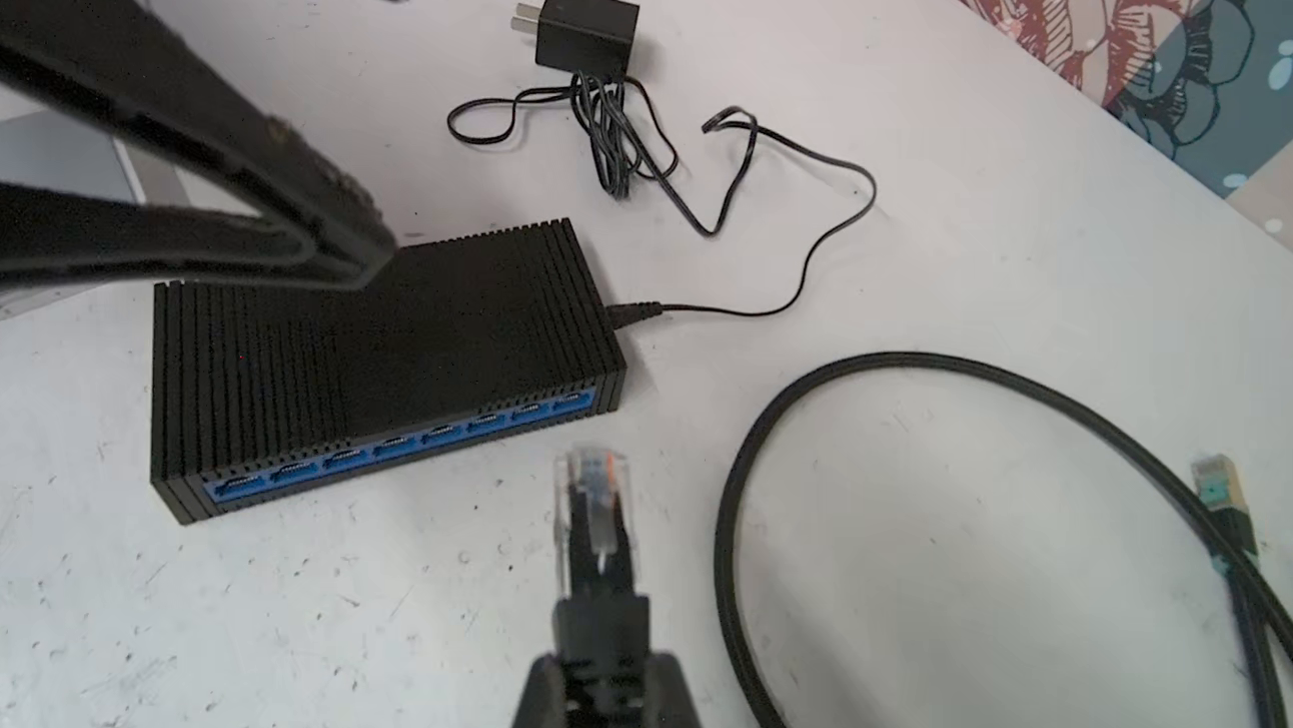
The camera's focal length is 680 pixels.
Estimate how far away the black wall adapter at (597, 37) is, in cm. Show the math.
Real size ≈ 4.9 cm
Opposite edges: (536, 22), (632, 46)
Apparent size = sqrt((632 - 536)^2 + (46 - 22)^2) = 99 px
Depth = focal length * real size / apparent size = 680 * 4.9 / 99 = 33.7 cm
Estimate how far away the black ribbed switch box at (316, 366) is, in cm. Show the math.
Real size ≈ 13.9 cm
Opposite edges: (152, 410), (599, 291)
Apparent size = sqrt((599 - 152)^2 + (410 - 291)^2) = 463 px
Depth = focal length * real size / apparent size = 680 * 13.9 / 463 = 20.4 cm
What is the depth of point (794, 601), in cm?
21.7
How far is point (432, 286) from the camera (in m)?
0.232
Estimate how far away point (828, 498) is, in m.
0.240
